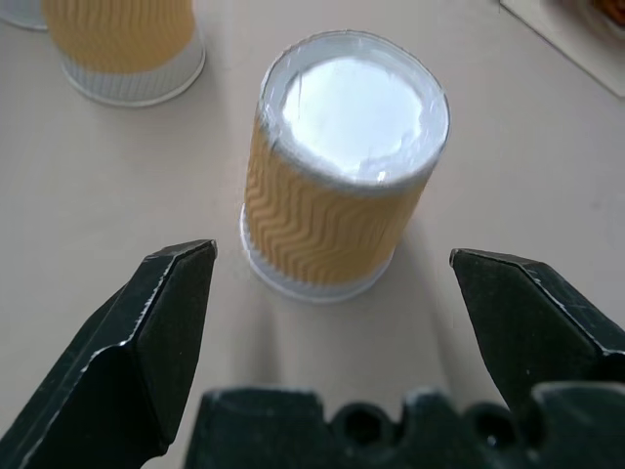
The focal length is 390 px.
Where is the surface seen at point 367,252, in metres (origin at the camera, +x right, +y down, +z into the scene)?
(0.021, 0.006, 0.137)

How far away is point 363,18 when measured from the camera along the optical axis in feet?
0.824

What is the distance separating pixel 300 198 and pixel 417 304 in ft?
0.271

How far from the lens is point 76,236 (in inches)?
6.39

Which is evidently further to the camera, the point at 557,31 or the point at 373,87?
the point at 557,31

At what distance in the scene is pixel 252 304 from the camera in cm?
16.0

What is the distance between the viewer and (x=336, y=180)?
0.106 m

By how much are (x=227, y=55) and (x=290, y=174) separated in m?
0.145

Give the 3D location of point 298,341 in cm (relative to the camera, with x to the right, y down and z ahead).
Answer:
(-0.4, 4.3, 15.6)

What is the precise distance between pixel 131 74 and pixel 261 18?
0.098 metres

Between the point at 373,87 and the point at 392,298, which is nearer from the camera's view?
the point at 373,87

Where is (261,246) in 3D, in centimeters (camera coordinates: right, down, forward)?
(-1.8, 0.5, 15.1)

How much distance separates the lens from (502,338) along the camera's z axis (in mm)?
81

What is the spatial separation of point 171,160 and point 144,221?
34 mm

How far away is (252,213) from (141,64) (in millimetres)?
97

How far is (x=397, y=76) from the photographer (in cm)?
12.3

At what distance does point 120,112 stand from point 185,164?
0.150ft

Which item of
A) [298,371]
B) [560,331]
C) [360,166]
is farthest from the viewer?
[298,371]

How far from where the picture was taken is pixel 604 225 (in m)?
0.204

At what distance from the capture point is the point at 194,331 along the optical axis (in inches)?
3.27

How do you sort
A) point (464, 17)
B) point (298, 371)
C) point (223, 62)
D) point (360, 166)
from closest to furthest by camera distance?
point (360, 166), point (298, 371), point (223, 62), point (464, 17)

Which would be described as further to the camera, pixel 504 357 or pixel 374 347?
pixel 374 347

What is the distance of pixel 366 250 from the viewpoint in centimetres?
13.5
